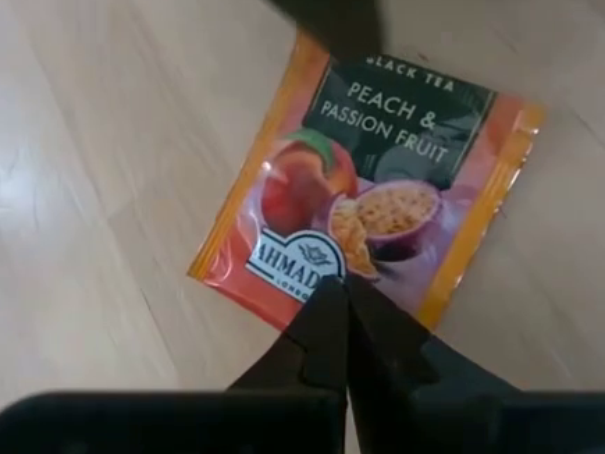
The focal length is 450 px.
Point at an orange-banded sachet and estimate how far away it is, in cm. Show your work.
Position in the image: (392, 145)
Endpoints: (253, 145), (476, 248)
Size in pixels = √((476 − 253)² + (248 − 145)²) = 246 px
Physical size ≈ 6.2 cm
Distance = focal length × physical size / size in pixels = 450 × 6.2 / 246 = 11.3 cm
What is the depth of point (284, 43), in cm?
12.7
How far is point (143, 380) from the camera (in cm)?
12.8
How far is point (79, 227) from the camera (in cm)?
14.7
